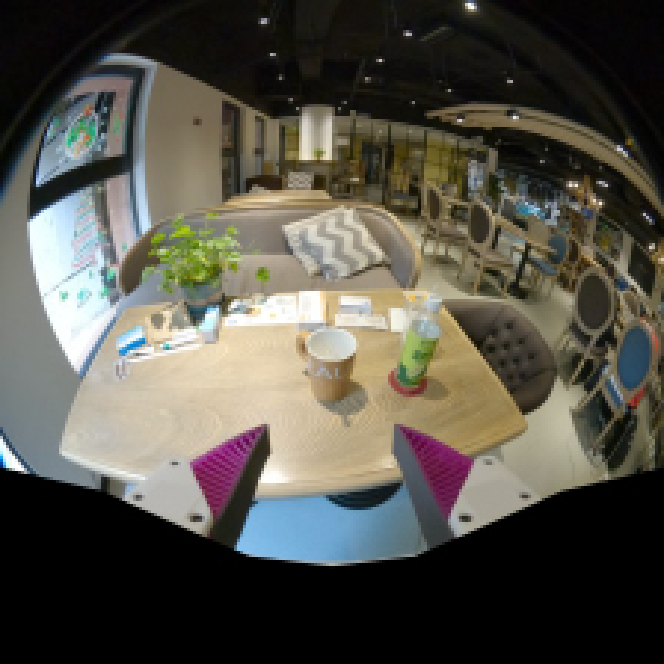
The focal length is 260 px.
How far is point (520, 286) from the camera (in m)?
2.865
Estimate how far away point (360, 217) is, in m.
1.547
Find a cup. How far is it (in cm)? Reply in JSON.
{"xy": [327, 369], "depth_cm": 44.7}
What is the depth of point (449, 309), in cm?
105.8
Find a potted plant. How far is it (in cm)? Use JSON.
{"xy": [194, 262], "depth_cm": 60.2}
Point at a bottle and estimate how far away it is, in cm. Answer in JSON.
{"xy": [422, 336], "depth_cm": 45.2}
